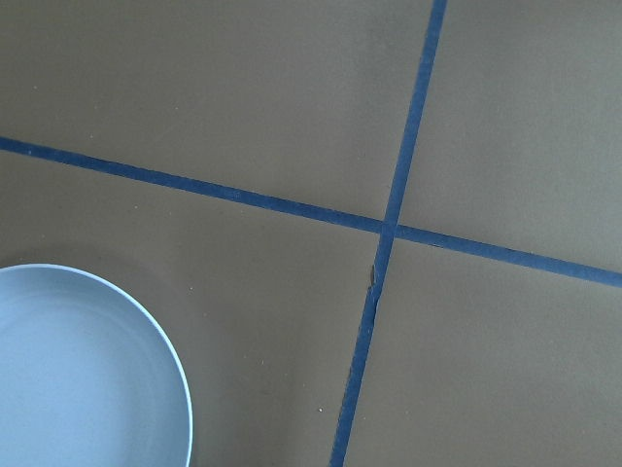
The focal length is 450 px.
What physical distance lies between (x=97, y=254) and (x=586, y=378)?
0.38 m

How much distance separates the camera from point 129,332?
33.2 cm

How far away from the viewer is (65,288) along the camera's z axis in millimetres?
329

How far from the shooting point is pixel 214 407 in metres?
0.34

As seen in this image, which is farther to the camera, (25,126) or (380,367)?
(25,126)

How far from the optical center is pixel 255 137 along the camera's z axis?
1.132ft

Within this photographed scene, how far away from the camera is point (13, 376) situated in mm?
338

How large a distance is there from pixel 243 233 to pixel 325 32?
0.17 meters

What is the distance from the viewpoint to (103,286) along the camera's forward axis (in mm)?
322

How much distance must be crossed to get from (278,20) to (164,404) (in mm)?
302

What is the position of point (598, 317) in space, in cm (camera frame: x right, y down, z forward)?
(20.9, 6.2, 32.7)

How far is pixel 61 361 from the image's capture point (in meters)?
0.34

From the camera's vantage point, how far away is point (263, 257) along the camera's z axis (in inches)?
13.38

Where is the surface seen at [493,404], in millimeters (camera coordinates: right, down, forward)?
(132, 125, 327)

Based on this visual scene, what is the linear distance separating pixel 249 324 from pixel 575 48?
12.71 inches

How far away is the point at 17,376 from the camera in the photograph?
0.34m

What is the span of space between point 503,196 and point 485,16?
0.14 m

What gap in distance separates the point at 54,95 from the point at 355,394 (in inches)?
12.89

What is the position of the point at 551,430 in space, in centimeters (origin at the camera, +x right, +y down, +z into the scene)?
(17.3, 14.4, 32.4)
